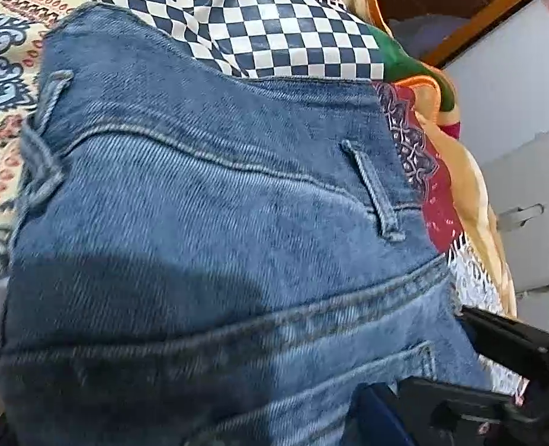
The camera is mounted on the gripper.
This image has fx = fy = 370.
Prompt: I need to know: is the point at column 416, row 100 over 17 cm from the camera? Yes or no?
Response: Yes

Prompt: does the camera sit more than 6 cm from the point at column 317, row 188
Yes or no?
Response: Yes

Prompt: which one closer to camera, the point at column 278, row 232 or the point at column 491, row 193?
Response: The point at column 278, row 232

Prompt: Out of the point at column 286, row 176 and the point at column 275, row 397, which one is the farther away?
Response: The point at column 286, row 176

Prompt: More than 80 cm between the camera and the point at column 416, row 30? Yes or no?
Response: Yes

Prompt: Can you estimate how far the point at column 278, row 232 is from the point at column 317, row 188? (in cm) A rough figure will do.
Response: 3 cm

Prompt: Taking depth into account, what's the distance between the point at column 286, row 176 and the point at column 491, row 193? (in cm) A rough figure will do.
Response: 96 cm

